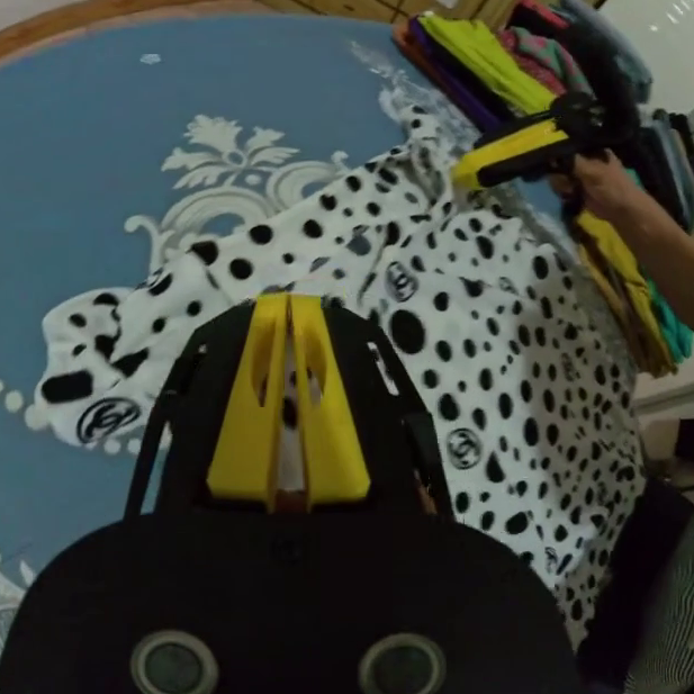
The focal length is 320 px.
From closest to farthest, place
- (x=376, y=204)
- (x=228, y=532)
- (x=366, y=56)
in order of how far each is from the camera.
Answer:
(x=228, y=532)
(x=376, y=204)
(x=366, y=56)

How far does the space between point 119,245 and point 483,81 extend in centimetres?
62.4

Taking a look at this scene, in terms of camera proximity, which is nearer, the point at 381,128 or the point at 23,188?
the point at 23,188

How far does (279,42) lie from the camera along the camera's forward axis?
0.329m

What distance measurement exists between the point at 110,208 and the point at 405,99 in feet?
1.533

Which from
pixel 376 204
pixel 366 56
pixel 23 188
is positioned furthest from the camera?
pixel 366 56

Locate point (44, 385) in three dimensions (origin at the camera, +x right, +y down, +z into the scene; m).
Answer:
(-0.199, 0.033, 0.148)

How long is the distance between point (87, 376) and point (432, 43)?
724mm

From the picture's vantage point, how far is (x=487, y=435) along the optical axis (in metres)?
0.291

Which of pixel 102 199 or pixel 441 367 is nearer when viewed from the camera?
pixel 102 199

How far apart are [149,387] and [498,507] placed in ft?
1.071

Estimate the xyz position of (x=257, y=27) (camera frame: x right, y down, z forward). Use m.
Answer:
(-0.118, -0.501, 0.320)

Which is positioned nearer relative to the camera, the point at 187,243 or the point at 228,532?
the point at 228,532

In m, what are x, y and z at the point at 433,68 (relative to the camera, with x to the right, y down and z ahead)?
(0.195, -0.521, 0.452)

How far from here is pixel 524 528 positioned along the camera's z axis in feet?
0.939

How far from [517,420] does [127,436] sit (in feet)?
1.162

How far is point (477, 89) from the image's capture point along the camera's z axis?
0.434 meters

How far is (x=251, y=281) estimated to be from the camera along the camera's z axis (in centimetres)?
22.8

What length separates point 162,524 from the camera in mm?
49

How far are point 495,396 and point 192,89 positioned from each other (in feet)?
1.513

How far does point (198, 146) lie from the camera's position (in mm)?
235

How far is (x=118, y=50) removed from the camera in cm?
20.6

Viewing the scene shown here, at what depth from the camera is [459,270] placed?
32.8 centimetres
